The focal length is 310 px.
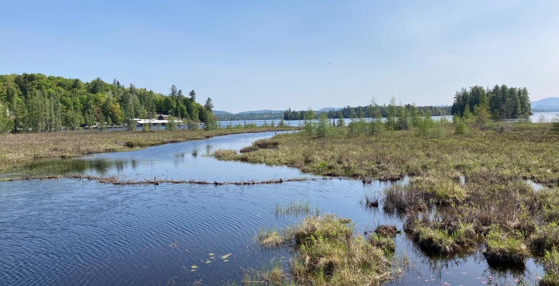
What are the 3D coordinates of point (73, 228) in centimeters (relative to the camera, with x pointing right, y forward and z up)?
(-1017, 1517, -421)

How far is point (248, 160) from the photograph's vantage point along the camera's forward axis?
40312 mm

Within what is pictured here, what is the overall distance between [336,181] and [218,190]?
9.89m

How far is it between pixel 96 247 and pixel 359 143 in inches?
1665

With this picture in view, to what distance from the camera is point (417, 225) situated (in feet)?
44.4

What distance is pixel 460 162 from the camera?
91.7 ft

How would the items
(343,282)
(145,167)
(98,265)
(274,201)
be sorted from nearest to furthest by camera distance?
(343,282), (98,265), (274,201), (145,167)

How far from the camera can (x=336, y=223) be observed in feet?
44.4

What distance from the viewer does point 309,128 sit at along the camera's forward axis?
73.6 m

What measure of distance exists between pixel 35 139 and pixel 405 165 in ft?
232

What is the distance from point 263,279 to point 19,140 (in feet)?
235

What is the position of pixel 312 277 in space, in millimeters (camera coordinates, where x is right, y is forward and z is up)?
(1050, 9773, -4290)

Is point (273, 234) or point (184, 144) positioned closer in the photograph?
point (273, 234)

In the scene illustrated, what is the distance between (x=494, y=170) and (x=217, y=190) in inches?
852

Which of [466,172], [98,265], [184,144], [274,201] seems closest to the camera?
[98,265]

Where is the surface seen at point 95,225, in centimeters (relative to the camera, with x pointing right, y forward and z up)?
(-935, 1556, -419)

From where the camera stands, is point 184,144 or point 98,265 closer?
point 98,265

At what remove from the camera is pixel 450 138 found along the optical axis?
4859 cm

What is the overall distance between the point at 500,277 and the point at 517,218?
430 centimetres

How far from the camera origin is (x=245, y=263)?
11.2m

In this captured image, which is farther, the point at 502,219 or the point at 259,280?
the point at 502,219

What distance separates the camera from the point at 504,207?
14453 millimetres

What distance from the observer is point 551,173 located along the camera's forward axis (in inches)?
874
